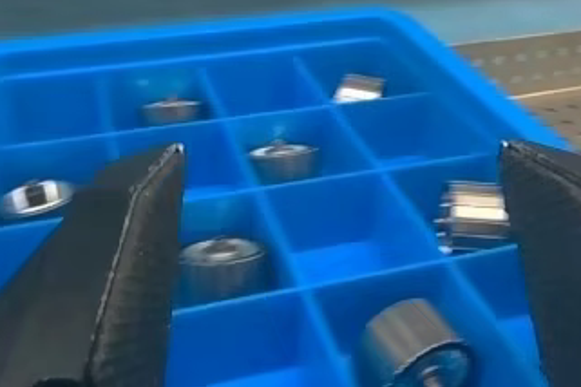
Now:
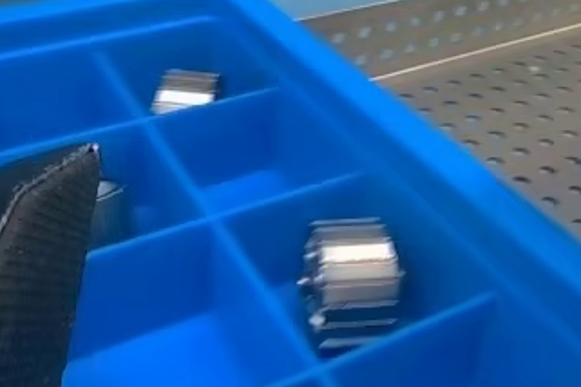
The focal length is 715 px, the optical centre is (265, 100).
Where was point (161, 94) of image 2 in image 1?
[342, 91]
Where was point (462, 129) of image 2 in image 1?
[574, 142]
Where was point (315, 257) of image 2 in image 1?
[448, 206]
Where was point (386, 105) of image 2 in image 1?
[510, 107]
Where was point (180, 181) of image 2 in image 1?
[357, 146]
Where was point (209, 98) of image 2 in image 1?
[377, 95]
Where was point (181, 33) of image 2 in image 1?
[358, 47]
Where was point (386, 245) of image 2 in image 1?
[501, 199]
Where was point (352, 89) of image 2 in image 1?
[485, 94]
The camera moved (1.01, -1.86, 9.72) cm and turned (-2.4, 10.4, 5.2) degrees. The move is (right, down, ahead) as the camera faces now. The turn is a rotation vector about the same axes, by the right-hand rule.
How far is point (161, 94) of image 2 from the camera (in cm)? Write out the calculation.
Match in image 1: (342, 91)
Lens distortion: small
Corrected for the turn = (342, 91) rotated by (2.4, -10.4, -5.2) degrees = (210, 60)
Disparity in x = 210 - 161 = 49 px
Pixels from centre = 210 - 265 = -55 px
Depth = (focal length * move right - pixels from centre * move ahead) / disparity = (715 * 1.01 - (-55) * 9.72) / 49 = (722.15 - (-534.6)) / 49 = 1256.75 / 49 = 25.6 cm
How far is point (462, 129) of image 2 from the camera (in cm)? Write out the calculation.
Match in image 1: (574, 142)
Lens distortion: small
Corrected for the turn = (574, 142) rotated by (2.4, -10.4, -5.2) degrees = (431, 90)
Disparity in y = 90 - 129 = -39 px
Pixels from centre = 90 - 100 = -10 px
Depth = (focal length * move down - pixels from centre * move ahead) / disparity = (715 * (-1.86) - (-10) * 9.72) / (-39) = (-1329.9 - (-97.2)) / (-39) = -1232.7 / (-39) = 31.6 cm
